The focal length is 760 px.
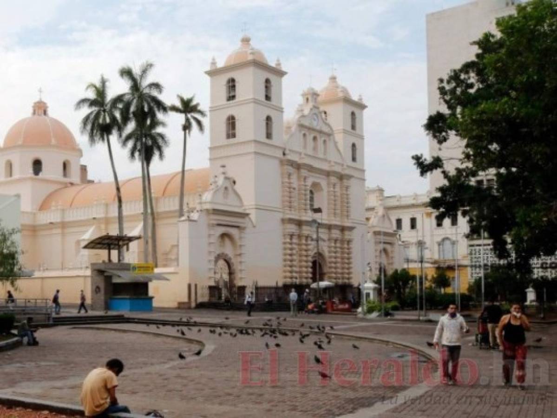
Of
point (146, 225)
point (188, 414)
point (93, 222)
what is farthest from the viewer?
point (93, 222)

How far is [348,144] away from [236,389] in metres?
54.4

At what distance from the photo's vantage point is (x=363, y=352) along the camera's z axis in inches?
793

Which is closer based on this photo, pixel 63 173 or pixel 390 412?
pixel 390 412

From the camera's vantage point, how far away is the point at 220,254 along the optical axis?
51750 mm

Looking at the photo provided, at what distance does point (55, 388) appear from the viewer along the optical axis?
13.1 metres

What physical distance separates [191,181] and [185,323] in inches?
1076

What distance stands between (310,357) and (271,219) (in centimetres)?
3721

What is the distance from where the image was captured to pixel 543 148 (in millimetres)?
19188

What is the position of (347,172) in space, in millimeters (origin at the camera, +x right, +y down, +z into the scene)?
(5803, -3117, 64375)

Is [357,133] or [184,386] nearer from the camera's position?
[184,386]

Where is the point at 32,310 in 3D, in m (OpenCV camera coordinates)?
(-10.21, 4.23, 31.64)

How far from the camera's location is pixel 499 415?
1036cm

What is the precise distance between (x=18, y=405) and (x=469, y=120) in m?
14.0

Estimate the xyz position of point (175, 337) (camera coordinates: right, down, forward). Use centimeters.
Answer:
(-351, 438, 2598)

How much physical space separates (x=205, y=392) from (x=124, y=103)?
134ft

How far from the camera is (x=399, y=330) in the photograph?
2847 cm

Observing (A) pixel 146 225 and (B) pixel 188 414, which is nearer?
(B) pixel 188 414

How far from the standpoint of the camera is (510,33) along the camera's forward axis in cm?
1972

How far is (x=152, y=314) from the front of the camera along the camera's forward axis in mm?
40312

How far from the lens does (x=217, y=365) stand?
668 inches

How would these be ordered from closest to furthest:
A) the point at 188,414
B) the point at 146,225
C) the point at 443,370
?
the point at 188,414 → the point at 443,370 → the point at 146,225

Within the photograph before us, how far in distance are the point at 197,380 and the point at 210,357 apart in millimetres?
4359
